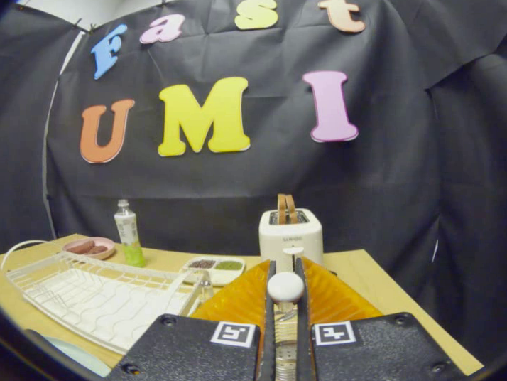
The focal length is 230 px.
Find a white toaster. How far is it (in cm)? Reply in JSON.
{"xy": [291, 234], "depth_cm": 38.6}
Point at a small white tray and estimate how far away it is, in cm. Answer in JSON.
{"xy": [216, 268], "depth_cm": 52.6}
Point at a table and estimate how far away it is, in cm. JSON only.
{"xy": [373, 269], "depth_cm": 48.3}
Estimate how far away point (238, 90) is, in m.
0.763
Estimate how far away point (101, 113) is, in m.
0.715
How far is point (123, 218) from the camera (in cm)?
46.7
